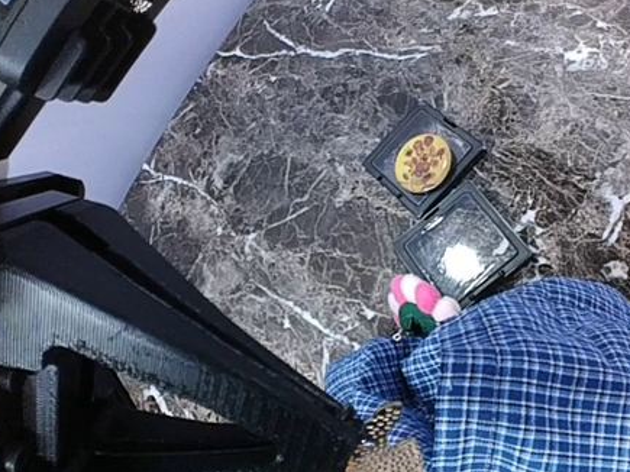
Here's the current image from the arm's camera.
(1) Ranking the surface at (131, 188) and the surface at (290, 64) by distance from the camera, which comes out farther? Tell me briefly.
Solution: The surface at (131, 188) is the farther one.
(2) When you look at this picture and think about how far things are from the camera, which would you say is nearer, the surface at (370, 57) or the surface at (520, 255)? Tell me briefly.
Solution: I'd say the surface at (520, 255).
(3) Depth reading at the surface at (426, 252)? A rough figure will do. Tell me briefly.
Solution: About 324 millimeters from the camera.
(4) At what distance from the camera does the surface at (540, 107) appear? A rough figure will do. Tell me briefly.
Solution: I'd say 315 millimeters.
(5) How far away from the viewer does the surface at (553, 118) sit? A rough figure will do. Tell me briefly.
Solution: The depth is 307 millimeters.
